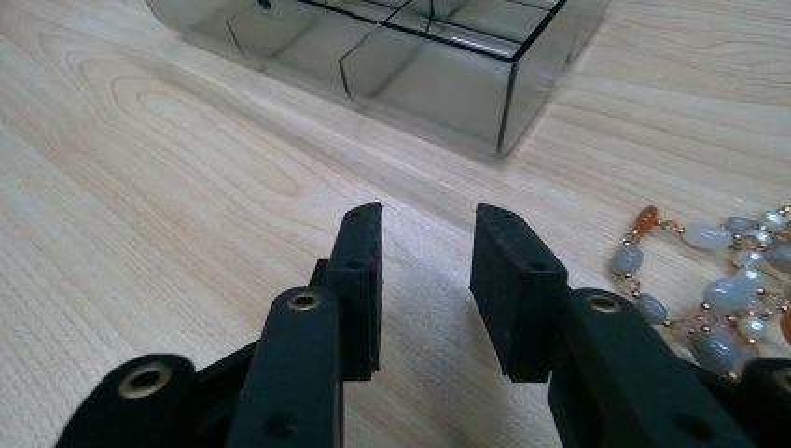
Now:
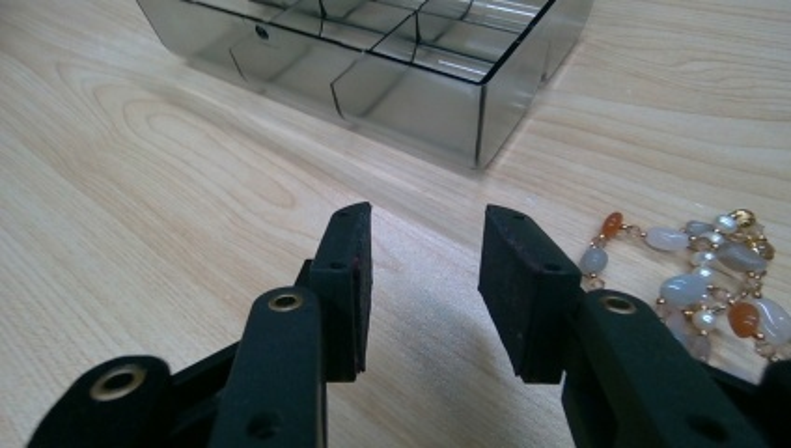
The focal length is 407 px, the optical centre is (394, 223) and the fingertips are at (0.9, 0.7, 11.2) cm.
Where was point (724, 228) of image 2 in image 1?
[771, 226]
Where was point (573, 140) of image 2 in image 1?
[600, 127]
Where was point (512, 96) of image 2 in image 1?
[537, 77]
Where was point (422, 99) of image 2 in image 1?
[439, 79]
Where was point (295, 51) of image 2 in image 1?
[301, 23]
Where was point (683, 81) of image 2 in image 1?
[717, 64]
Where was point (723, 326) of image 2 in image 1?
[771, 334]
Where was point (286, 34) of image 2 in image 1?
[291, 3]
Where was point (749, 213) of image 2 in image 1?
out of view
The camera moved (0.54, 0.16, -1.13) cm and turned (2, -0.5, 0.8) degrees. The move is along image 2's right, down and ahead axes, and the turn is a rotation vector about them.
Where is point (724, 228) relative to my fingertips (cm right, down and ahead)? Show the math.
Same point in image 1: (771, 226)
Lens distortion: small
Corrected for the turn = (771, 226) rotated by (-2, 0.5, -0.8) degrees = (778, 235)
Shift in x = 778 - 724 = 54 px
Pixels from centre = 778 - 394 = 384 px
Depth = (focal length × move right - pixels from centre × move ahead) / shift = (407 × 0.54 - 384 × (-1.13)) / 54 = (219.78 - (-433.92)) / 54 = 653.7 / 54 = 12.1 cm
Right of the camera = (x - centre x) × depth / focal length = (724 - 394) × 12.1 / 407 = 9.8 cm
Down from the camera = (y - centre y) × depth / focal length = (228 - 223) × 12.1 / 407 = 0.1 cm
Offset = (right, down, depth) - fingertips = (9.8, 0.1, 12.1) - (0.9, 0.7, 11.2) = (8.9, -0.6, 0.9) cm
Between the fingers? no
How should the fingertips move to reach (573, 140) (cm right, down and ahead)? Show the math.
Same point in image 1: (600, 127)
Lens distortion: small
Corrected for the turn = (600, 127) rotated by (-2, 0.5, -0.8) degrees = (602, 139)
Shift in x = 602 - 573 = 29 px
Pixels from centre = 602 - 394 = 208 px
Depth = (focal length × move right - pixels from centre × move ahead) / shift = (407 × 0.54 - 208 × (-1.13)) / 29 = (219.78 - (-235.04)) / 29 = 454.82 / 29 = 15.7 cm
Right of the camera = (x - centre x) × depth / focal length = (573 - 394) × 15.7 / 407 = 6.9 cm
Down from the camera = (y - centre y) × depth / focal length = (140 - 223) × 15.7 / 407 = -3.2 cm
Offset = (right, down, depth) - fingertips = (6.9, -3.2, 15.7) - (0.9, 0.7, 11.2) = (6.0, -3.9, 4.5) cm
Between the fingers? no
